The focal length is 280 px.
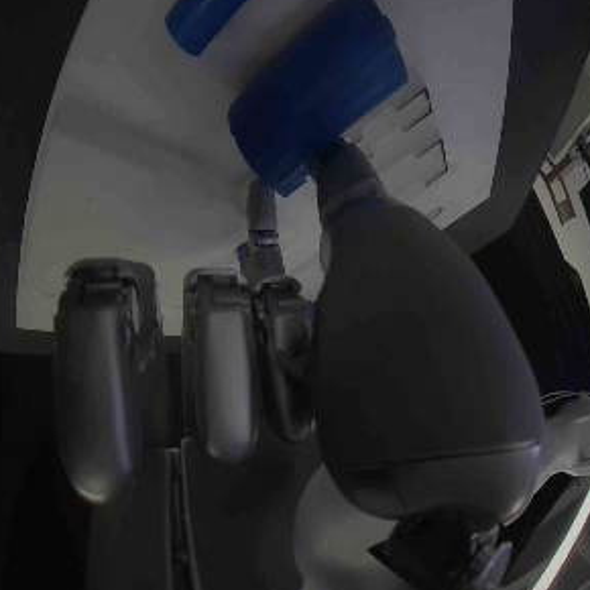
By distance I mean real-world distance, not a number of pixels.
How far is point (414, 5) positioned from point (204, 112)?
0.096 meters

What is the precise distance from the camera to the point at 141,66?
7.3 cm

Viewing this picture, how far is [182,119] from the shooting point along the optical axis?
0.097m

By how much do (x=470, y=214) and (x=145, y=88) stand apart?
405 mm

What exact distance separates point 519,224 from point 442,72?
66.81 inches

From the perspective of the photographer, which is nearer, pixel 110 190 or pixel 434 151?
pixel 110 190

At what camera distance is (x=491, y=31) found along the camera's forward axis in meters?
0.092

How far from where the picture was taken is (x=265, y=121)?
85 mm

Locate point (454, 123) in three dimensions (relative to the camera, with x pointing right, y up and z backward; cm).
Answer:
(11.0, 9.3, -15.0)

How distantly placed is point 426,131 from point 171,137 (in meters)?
0.130

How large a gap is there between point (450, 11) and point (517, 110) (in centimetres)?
14.1

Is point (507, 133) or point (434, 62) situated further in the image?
point (507, 133)

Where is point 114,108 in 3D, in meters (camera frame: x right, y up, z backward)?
(-0.071, 0.053, -0.081)

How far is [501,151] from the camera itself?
205 mm

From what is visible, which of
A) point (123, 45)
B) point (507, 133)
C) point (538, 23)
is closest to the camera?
point (123, 45)

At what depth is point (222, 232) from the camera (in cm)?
15.4

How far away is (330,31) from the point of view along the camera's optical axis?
0.069m

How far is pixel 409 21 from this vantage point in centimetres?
8.5

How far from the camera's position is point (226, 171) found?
131 mm

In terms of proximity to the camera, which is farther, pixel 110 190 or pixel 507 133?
pixel 507 133

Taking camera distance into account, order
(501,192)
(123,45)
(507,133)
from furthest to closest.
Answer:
(501,192)
(507,133)
(123,45)

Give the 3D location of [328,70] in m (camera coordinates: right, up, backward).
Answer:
(0.010, 0.057, -0.073)

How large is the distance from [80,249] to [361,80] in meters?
0.148
